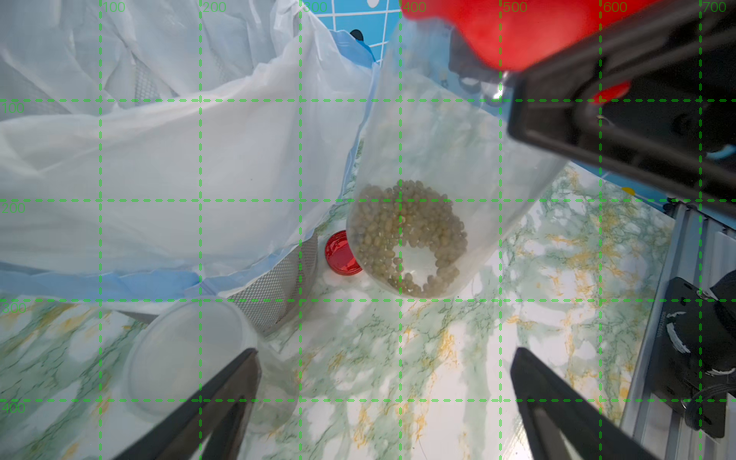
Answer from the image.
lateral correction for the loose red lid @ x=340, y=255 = left 5.6 centimetres
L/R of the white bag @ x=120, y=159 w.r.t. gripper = left
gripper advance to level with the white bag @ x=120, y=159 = 2.7 centimetres
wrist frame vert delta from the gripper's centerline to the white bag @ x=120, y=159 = up 6.4 centimetres
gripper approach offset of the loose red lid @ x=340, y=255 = 24.3 centimetres
